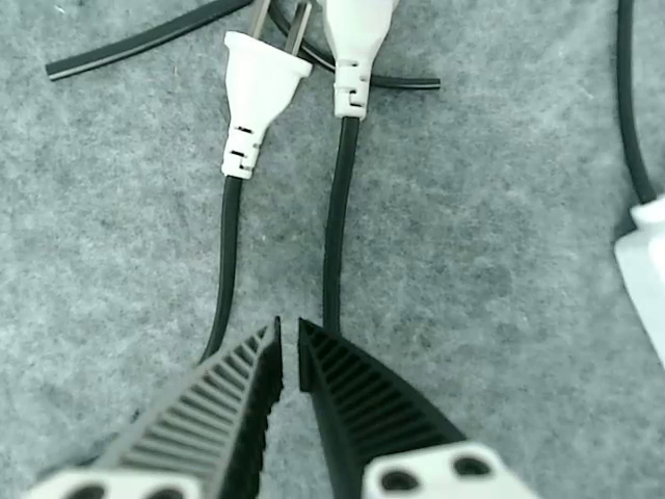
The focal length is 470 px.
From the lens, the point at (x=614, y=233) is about 13 cm away.
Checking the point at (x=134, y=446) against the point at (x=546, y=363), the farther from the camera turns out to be the point at (x=546, y=363).
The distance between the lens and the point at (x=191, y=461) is 8 cm.
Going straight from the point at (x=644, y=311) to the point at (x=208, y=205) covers 12 cm.
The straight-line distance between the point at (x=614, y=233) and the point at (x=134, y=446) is 13 cm.
